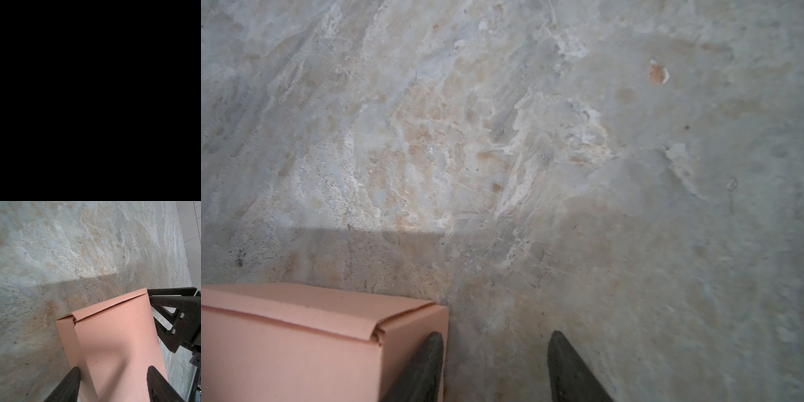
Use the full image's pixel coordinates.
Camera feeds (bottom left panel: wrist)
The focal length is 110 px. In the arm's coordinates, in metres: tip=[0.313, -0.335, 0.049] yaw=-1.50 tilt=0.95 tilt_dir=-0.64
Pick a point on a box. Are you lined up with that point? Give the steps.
Box: pixel (114, 339)
Spot straight below the gripper: (112, 372)
Error right in the image ≈ 0.002 m
Error up in the image ≈ 0.025 m
Image right, in the arm's axes = (cos(yaw), sin(yaw)) = (cos(-1.50), sin(-1.50)) = (0.071, -0.997)
Image up, in the arm's axes = (-sin(yaw), cos(yaw)) = (0.997, 0.071)
Move = error right × image right + error up × image up = 0.002 × (0.071, -0.997) + 0.025 × (0.997, 0.071) = (0.025, 0.000) m
Target = tip + move = (0.313, -0.335) + (0.025, 0.000) = (0.338, -0.335) m
Length of the move = √(0.025² + 0.000²) = 0.025 m
Lined up (within 0.02 m)? 0.025 ≥ 0.02, so no
